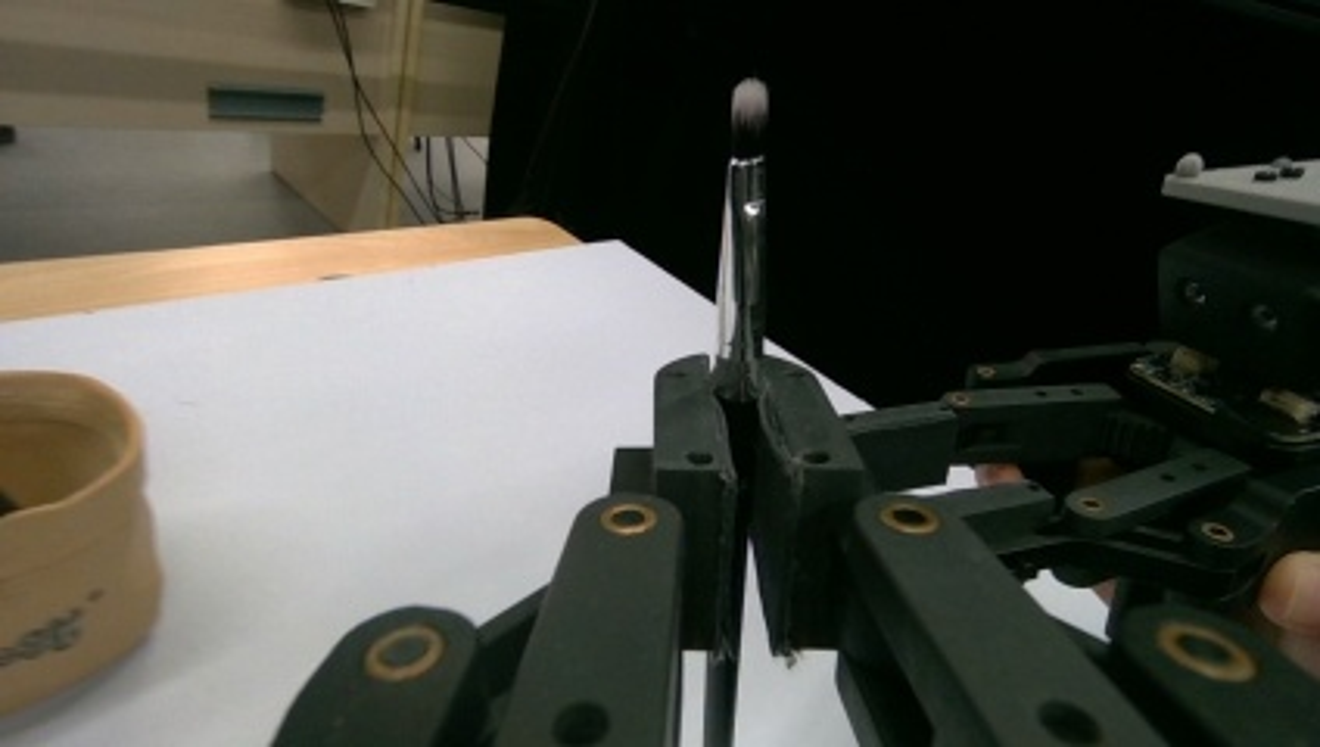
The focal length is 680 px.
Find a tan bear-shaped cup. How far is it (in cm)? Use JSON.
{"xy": [79, 564], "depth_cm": 18.4}
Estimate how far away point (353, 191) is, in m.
1.69
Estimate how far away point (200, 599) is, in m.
0.24
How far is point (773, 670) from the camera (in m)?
0.29
